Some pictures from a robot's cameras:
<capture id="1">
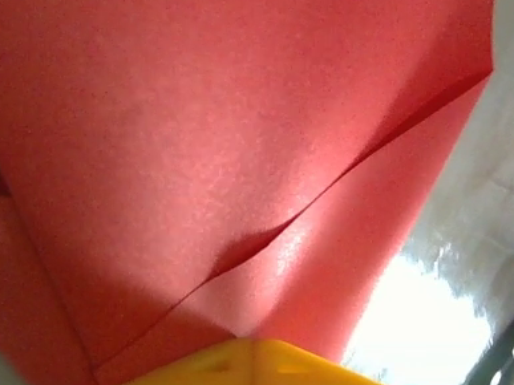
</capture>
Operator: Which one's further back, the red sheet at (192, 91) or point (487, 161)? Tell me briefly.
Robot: Point (487, 161) lies farther out.
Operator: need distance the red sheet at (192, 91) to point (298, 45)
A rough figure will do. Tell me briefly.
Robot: I'd say 0.02m.
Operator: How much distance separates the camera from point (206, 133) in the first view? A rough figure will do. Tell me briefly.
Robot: The depth is 0.07m.
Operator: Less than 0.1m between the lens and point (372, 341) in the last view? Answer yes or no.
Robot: no
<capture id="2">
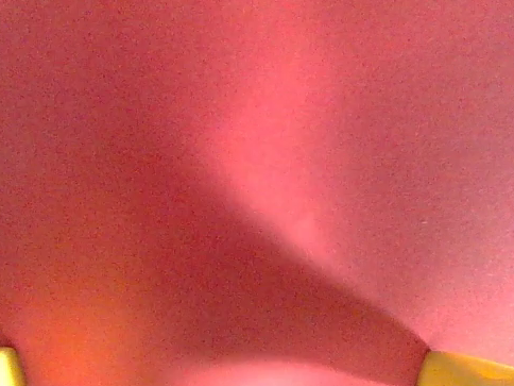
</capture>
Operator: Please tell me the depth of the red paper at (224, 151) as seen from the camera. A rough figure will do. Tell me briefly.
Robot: That's 0.07m.
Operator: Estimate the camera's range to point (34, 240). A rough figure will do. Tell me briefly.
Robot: 0.07m.
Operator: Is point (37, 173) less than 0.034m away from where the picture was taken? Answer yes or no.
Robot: no
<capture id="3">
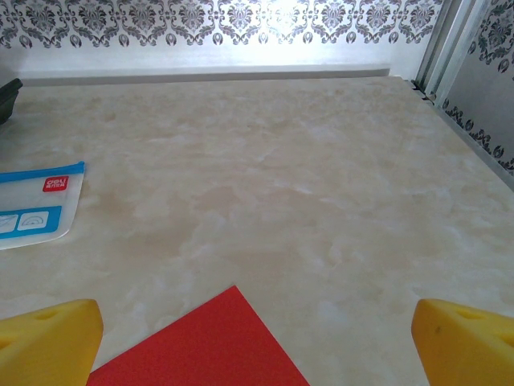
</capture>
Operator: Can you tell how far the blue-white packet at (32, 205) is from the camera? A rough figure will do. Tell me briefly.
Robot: Close to 0.24m.
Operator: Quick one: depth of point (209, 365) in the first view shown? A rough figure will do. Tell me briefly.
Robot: That's 0.08m.
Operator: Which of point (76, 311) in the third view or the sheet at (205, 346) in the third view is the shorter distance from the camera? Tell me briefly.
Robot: The nearer one is point (76, 311) in the third view.
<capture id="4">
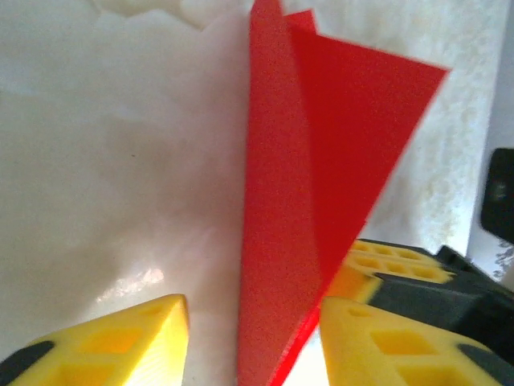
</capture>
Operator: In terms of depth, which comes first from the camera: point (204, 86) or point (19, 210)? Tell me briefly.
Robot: Point (19, 210) is closer to the camera.
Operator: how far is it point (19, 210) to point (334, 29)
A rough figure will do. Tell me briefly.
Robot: Around 0.16m, point to point.
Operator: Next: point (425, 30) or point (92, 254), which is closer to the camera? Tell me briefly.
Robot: Point (92, 254), I think.
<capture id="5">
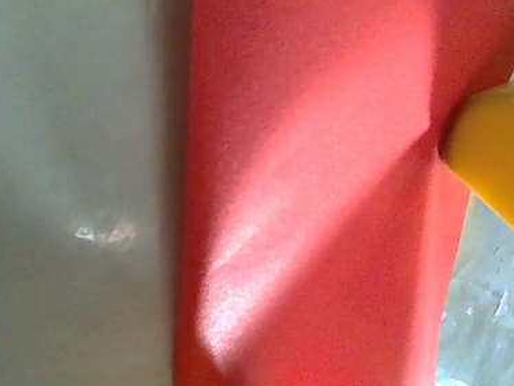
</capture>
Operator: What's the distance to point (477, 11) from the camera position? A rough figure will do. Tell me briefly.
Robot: I'd say 0.10m.
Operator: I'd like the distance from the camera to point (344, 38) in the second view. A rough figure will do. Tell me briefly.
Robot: About 0.07m.
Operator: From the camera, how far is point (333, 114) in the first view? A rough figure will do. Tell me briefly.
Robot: Maybe 0.08m.
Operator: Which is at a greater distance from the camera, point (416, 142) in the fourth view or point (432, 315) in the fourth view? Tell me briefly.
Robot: Point (416, 142) in the fourth view lies farther out.
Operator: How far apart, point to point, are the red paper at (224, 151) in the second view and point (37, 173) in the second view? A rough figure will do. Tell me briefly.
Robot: roughly 0.03m
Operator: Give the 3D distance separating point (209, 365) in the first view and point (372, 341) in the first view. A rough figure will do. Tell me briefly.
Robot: Around 0.08m, point to point.
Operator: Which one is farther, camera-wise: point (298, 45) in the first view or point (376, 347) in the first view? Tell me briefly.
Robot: It's point (376, 347) in the first view.
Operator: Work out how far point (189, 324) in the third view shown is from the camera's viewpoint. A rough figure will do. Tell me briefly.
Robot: Estimated at 0.18m.
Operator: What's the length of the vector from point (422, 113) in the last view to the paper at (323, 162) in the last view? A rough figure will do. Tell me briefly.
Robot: Roughly 0.03m.
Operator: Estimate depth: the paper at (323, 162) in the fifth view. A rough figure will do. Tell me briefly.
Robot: 0.09m from the camera.
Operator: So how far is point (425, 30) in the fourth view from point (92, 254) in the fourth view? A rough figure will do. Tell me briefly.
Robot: I'd say 0.29m.
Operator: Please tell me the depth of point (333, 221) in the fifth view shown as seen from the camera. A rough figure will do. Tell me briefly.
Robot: It's 0.09m away.
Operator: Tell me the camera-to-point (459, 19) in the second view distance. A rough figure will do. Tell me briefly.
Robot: About 0.07m.
